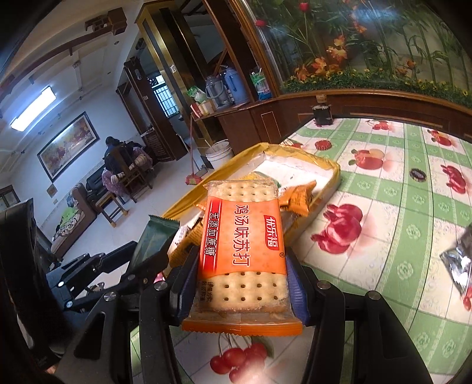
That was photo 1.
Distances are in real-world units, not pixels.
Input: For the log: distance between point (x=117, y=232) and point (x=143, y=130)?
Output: 2.88 m.
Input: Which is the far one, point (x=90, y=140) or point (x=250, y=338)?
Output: Point (x=90, y=140).
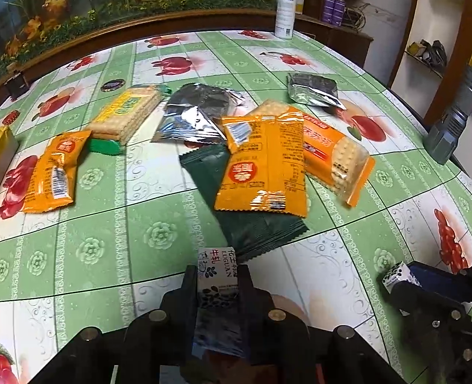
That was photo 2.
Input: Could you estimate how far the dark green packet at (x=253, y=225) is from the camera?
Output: 0.14 m.
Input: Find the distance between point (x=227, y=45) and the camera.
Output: 0.39 m.
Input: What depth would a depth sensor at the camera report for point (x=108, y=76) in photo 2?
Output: 0.30 m.
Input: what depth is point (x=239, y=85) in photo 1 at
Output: 1.33 m.
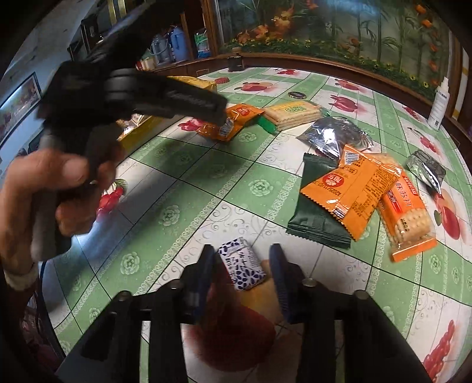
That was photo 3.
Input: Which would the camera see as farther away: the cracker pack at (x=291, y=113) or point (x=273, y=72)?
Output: Point (x=273, y=72).
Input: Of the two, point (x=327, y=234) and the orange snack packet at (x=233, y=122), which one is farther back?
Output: The orange snack packet at (x=233, y=122).
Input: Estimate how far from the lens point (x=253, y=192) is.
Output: 0.16 m.
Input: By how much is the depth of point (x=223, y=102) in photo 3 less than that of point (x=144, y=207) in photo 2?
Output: 0.03 m.
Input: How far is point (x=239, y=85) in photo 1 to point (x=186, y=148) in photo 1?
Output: 2.53 m.
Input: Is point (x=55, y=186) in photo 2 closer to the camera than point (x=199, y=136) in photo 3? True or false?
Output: True.
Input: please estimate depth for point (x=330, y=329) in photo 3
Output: 0.05 m.
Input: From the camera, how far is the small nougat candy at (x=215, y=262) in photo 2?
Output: 0.11 m.
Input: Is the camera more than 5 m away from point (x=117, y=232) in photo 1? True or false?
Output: False.
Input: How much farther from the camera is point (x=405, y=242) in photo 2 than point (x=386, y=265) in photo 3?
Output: 0.04 m.
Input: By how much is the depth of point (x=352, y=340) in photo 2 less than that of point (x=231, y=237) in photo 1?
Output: 0.05 m.
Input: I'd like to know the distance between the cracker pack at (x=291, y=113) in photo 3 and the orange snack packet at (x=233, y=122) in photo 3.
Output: 0.08 m.
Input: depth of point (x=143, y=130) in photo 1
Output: 3.89 m.
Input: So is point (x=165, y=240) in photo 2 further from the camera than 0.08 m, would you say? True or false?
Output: True.
